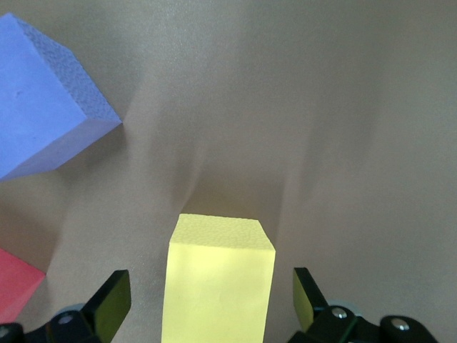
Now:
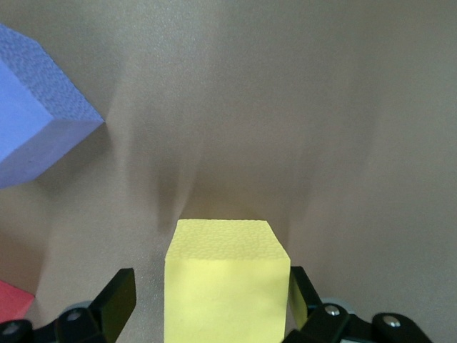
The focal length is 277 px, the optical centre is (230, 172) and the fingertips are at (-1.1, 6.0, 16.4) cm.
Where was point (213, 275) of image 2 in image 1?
[209, 260]
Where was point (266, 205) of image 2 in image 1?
[259, 206]
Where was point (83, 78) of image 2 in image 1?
[106, 84]
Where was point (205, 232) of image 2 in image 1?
[203, 225]
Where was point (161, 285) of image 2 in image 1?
[159, 272]
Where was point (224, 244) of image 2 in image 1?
[220, 235]
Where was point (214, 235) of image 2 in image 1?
[211, 228]
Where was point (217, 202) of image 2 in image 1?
[216, 201]
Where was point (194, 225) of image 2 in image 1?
[194, 219]
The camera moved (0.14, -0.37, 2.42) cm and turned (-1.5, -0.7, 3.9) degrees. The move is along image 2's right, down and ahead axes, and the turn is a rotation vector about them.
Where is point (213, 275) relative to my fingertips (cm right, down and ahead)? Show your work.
Same point in image 1: (209, 260)
Lens distortion: small
Corrected for the turn = (209, 260) rotated by (1.5, 0.7, -3.9) degrees = (218, 253)
Disparity in y = 253 - 275 = -22 px
Pixels from centre = 253 - 172 = 81 px
Depth = (focal length · move down - pixels from centre · move ahead) / disparity = (277 · (-0.37) - 81 · 2.42) / (-22) = (-102.49 - 196.02) / (-22) = -298.51 / (-22) = 13.6 cm
Right of the camera = (x - centre x) · depth / focal length = (213 - 230) · 13.6 / 277 = -0.8 cm
Down from the camera = (y - centre y) · depth / focal length = (275 - 172) · 13.6 / 277 = 5.1 cm
From the fingertips = (right, down, depth) - fingertips = (-0.8, 5.1, 13.6) - (-1.1, 6.0, 16.4) = (0.3, -0.9, -2.8) cm
Between the fingers? maybe
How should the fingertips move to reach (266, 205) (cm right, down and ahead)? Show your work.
Same point in image 1: (259, 206)
Lens distortion: small
Corrected for the turn = (259, 206) rotated by (1.5, 0.7, -3.9) degrees = (264, 197)
Disparity in y = 197 - 205 = -8 px, too small to triangulate
Estimated depth ≈ 19.0 cm
Right of the camera = (x - centre x) · depth / focal length = (266 - 230) · 19.0 / 277 = 2.5 cm
Down from the camera = (y - centre y) · depth / focal length = (205 - 172) · 19.0 / 277 = 2.3 cm
From the fingertips = (right, down, depth) - fingertips = (2.5, 2.3, 19.0) - (-1.1, 6.0, 16.4) = (3.6, -3.7, 2.6) cm
Between the fingers? no
